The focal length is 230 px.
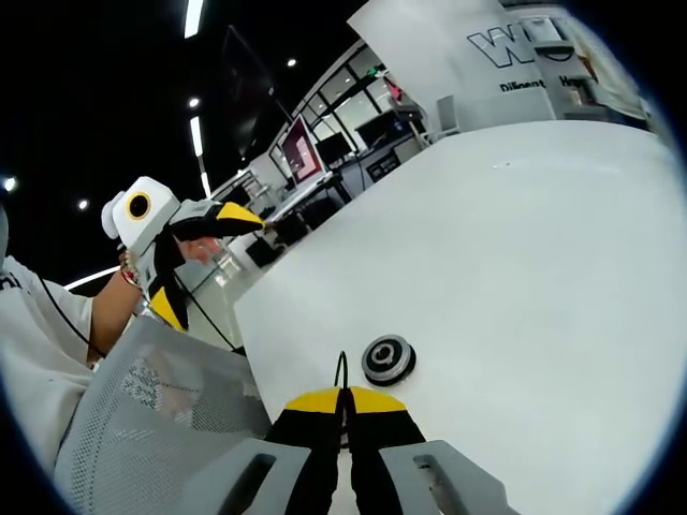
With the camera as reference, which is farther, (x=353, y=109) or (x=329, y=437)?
(x=353, y=109)

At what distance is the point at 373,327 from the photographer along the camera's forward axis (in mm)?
230

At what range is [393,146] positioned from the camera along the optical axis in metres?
2.02

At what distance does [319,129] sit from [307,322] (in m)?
4.55

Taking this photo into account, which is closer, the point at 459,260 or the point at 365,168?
the point at 459,260

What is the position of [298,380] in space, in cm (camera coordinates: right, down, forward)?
(-5.0, 11.2, 22.4)

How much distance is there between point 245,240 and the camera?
3.49 meters

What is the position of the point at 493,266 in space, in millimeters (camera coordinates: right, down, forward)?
(150, -10, 195)

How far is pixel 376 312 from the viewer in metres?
0.25

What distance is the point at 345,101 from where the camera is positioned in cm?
304.8

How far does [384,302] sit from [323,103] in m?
4.48

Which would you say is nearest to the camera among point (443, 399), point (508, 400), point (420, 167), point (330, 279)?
point (508, 400)

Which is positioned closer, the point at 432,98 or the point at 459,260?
the point at 459,260

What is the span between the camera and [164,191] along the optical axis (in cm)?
17.1

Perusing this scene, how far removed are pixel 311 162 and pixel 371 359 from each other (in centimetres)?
73.9

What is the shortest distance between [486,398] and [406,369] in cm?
6.6

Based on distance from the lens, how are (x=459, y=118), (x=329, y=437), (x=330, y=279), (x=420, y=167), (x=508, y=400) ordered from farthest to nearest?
(x=459, y=118) → (x=420, y=167) → (x=330, y=279) → (x=508, y=400) → (x=329, y=437)

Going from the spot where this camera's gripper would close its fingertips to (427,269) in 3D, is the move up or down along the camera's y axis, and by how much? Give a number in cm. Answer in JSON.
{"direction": "up", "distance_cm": 7.0}

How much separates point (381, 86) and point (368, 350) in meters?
3.73

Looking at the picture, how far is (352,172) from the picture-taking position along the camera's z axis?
6.688ft

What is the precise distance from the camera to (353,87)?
2744 millimetres

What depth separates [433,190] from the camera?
0.43 m

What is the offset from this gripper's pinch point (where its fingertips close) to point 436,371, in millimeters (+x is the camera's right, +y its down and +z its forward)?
(65, 10, 27)

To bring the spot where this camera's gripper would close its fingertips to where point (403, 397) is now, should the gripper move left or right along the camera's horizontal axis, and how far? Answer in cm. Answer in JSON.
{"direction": "right", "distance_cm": 4.0}

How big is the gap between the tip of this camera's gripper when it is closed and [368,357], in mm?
54

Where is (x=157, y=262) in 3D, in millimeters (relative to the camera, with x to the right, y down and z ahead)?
(-193, -15, 175)

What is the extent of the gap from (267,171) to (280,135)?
37.24 inches
